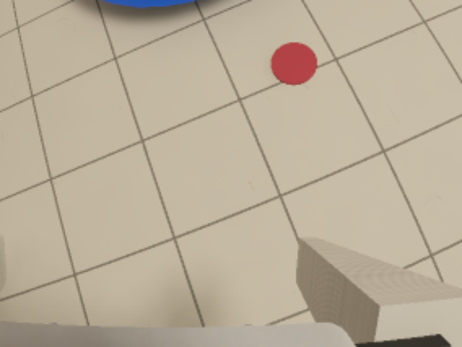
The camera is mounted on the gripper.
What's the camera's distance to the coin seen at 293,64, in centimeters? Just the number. 28.3
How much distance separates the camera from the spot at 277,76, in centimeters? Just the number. 28.3
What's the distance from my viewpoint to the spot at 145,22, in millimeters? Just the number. 309
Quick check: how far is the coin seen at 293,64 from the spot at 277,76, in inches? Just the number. 0.4
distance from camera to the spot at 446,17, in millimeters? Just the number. 279
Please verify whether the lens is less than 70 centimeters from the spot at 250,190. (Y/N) Y
